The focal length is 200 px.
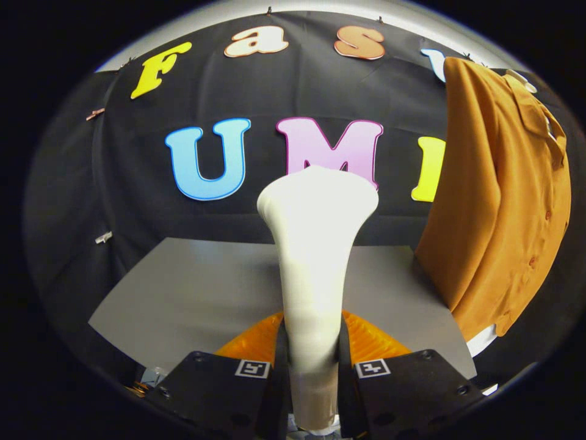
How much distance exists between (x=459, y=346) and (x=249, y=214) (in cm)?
70.4

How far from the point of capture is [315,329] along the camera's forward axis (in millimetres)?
97

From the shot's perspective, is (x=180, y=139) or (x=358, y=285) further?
(x=180, y=139)

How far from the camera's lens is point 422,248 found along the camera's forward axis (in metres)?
0.271

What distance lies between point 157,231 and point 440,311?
3.118 ft

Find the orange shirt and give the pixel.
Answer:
(500, 195)

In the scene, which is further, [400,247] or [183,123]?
[183,123]

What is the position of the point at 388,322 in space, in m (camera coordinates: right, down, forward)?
(0.111, 0.141, 0.189)

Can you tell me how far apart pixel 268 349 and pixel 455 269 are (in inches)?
9.13

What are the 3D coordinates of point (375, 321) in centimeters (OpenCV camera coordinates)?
(9.5, 13.9, 19.4)

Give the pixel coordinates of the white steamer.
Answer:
(315, 244)

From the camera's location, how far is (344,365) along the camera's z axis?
0.066 metres

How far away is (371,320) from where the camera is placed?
19.7 centimetres

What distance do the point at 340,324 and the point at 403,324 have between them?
0.138 m

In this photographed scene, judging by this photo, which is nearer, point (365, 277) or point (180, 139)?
point (365, 277)

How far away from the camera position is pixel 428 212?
0.716 meters

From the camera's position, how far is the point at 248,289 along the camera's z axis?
261 mm

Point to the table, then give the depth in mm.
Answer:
(195, 287), 264 mm

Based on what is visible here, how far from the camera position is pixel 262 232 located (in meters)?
0.735

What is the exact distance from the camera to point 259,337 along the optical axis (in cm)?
9.8
